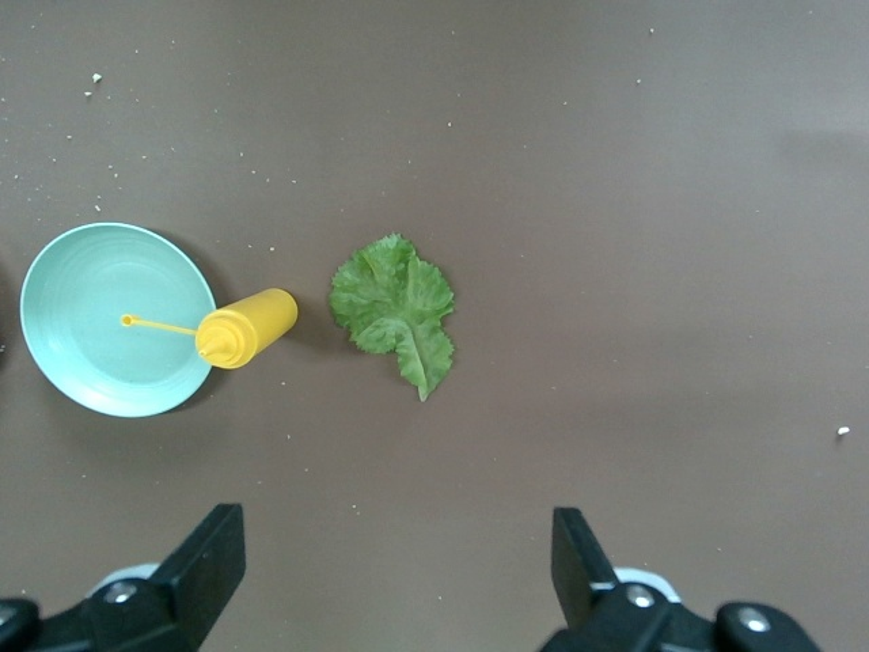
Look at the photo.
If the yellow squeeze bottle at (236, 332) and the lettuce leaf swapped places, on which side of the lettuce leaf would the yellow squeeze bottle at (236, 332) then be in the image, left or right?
right
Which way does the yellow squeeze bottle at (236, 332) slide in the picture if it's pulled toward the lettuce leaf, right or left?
right
